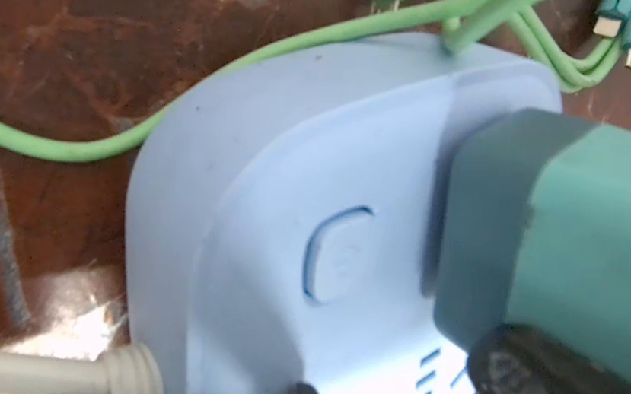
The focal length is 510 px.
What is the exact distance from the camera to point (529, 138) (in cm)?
9.7

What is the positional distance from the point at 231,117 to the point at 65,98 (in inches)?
1.36

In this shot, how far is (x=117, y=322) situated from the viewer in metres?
0.114

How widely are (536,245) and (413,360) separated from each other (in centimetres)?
4.2

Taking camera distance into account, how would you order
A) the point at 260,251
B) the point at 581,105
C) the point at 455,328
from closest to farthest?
the point at 260,251 < the point at 455,328 < the point at 581,105

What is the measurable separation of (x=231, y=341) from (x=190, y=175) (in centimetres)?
2.6

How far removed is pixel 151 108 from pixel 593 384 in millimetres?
84

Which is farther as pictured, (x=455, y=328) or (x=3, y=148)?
(x=455, y=328)

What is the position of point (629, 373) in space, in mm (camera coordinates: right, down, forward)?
(42, 22, 88)

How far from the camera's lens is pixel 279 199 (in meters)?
0.081

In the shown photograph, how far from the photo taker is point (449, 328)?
111 mm

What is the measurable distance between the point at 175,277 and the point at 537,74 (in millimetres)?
80

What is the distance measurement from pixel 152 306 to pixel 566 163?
6.9 centimetres

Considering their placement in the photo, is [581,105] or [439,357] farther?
[581,105]

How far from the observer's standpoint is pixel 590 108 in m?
0.223

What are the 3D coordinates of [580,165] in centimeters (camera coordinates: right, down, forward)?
(3.8, -0.5, 8.8)

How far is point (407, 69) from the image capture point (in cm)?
9.8

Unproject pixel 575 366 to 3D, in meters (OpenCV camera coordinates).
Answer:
(0.036, 0.022, 0.090)

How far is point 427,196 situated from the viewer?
0.339 ft

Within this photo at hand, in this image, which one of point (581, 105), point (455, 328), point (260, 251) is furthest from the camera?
point (581, 105)

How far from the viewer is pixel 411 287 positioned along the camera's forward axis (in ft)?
0.364

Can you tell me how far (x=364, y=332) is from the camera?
0.107 metres
